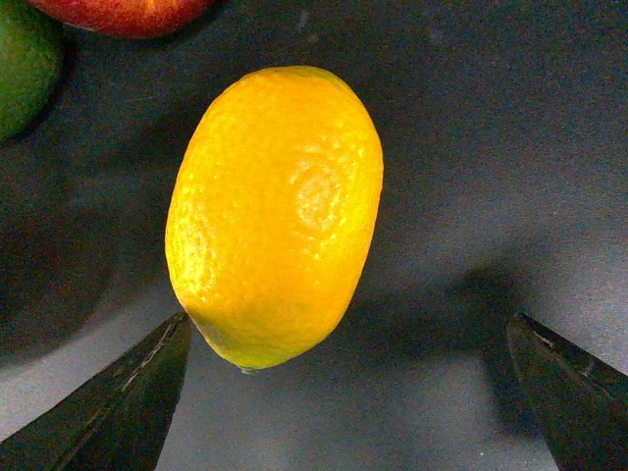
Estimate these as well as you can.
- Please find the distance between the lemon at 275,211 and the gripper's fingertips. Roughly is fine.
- Around 4 cm
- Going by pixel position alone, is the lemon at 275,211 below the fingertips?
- No
